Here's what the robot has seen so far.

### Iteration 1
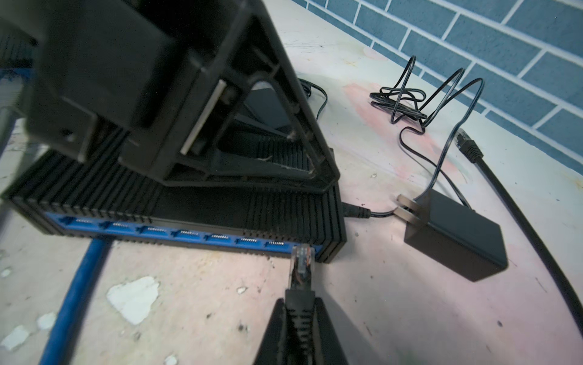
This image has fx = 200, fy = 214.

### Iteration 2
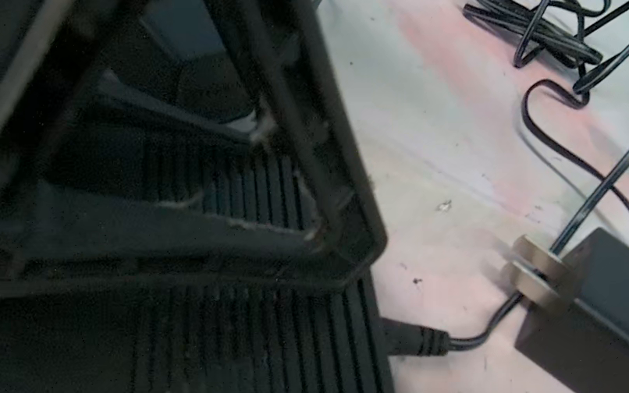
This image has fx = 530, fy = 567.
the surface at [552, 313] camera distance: 147 mm.
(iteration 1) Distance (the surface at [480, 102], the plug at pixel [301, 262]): 431 mm.
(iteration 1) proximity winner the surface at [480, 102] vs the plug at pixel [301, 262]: The plug at pixel [301, 262].
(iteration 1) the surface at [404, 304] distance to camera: 118 mm.
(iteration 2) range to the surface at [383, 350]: 108 mm.
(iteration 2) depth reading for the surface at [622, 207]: 227 mm.
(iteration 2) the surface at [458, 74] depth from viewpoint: 249 mm.
